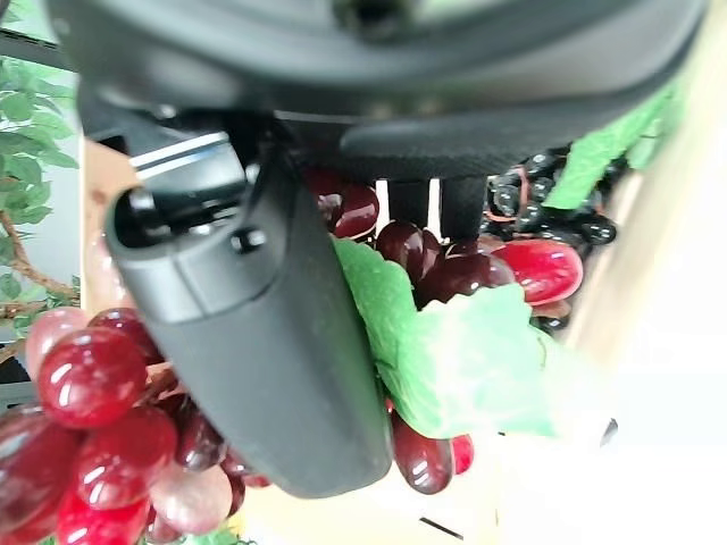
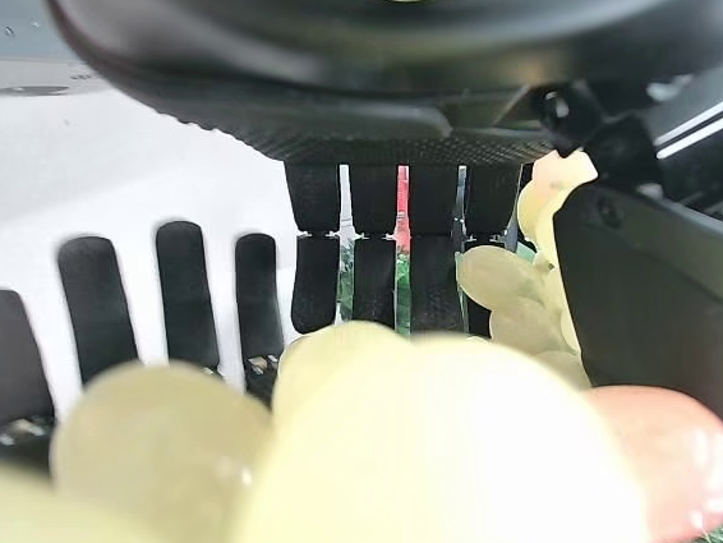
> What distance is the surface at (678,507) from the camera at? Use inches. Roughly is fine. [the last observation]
I'd say 2 in.
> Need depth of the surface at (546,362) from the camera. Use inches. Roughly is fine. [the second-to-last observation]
I'd say 4 in.
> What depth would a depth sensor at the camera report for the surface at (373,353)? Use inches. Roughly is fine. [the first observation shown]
The depth is 3 in.
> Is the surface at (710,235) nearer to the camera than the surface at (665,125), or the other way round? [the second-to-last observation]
The nearer one is the surface at (665,125).
